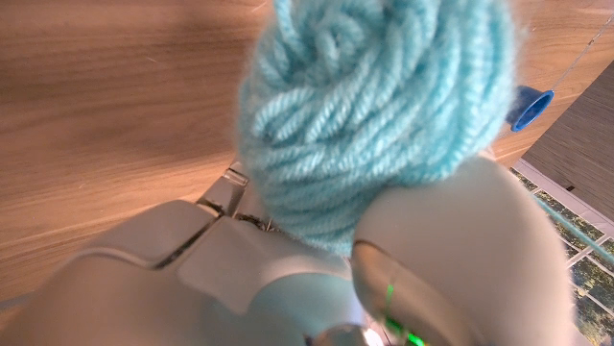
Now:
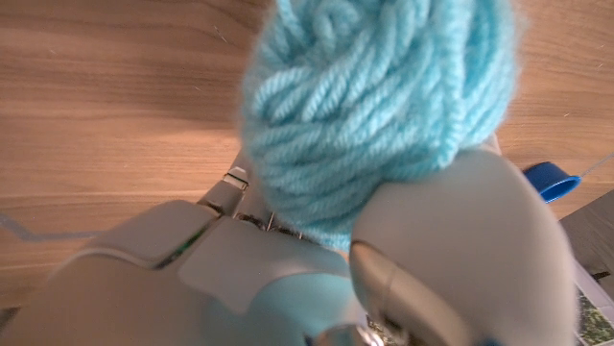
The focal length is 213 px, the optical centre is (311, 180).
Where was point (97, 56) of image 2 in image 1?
out of view
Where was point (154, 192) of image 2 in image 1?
[128, 212]
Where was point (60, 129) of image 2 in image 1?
out of view
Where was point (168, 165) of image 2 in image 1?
[137, 173]
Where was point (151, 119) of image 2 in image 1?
[100, 115]
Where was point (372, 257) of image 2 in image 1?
moved
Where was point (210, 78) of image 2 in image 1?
[166, 42]
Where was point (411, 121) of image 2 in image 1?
moved
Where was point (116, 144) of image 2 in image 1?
[61, 159]
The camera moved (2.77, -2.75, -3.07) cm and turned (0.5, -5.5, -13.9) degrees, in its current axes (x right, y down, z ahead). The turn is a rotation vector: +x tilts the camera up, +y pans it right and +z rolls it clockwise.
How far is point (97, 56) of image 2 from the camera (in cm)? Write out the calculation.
In image 1: out of view, so can't triangulate
Estimated depth: about 17.5 cm
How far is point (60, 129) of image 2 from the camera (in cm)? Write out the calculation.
In image 1: out of view, so can't triangulate
Estimated depth: about 21.0 cm
